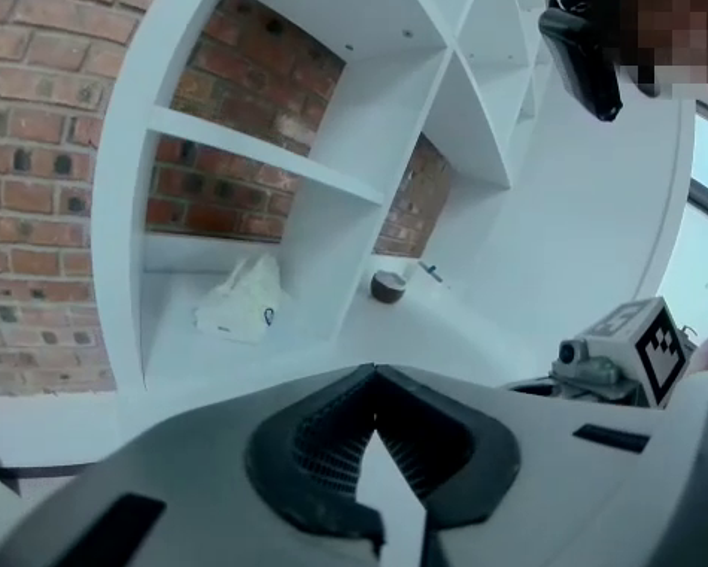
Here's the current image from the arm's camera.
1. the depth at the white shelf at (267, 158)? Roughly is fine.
~18 cm.
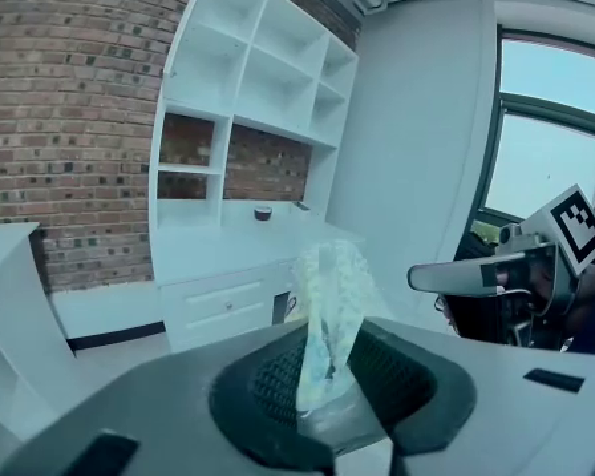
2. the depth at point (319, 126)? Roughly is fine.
~127 cm.
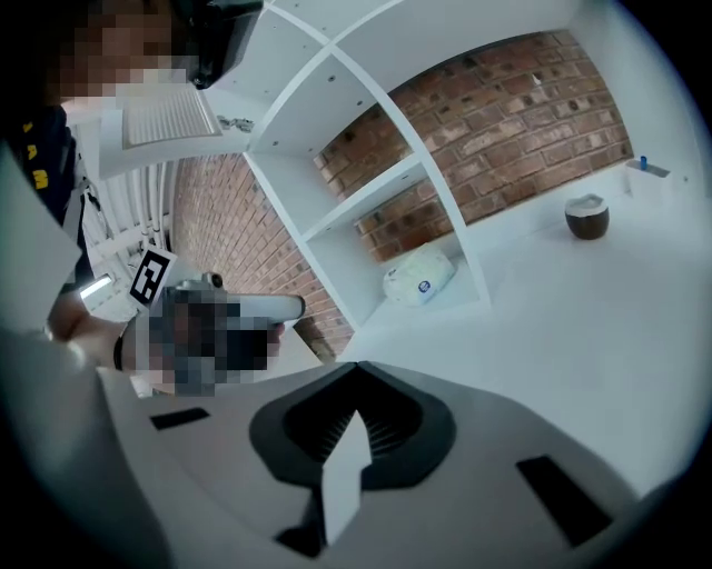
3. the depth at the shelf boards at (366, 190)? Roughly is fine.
~25 cm.
